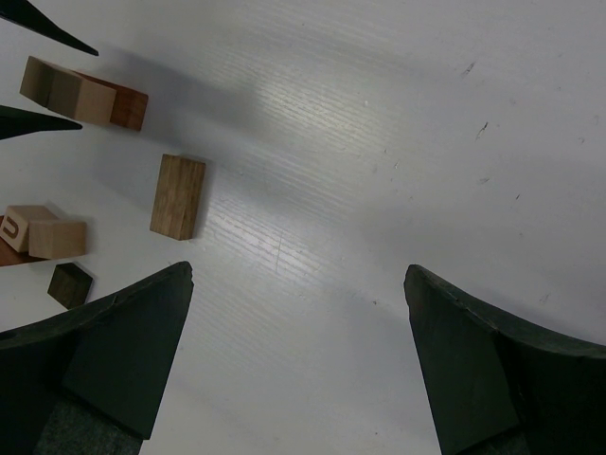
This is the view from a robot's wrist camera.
Someone named the side of the light tan block at <17, 220> that the dark brown block at <182, 174> is on and got it wrong. Which side did they name, right or left? -> left
If the light tan block at <17, 220> were reflected across the gripper in the camera view, which side of the gripper would it end up on, left or right? -> right
If this image were projected onto a see-through screen, is the dark brown block at <182, 174> on the left or right for viewers on the projector's side? -> left
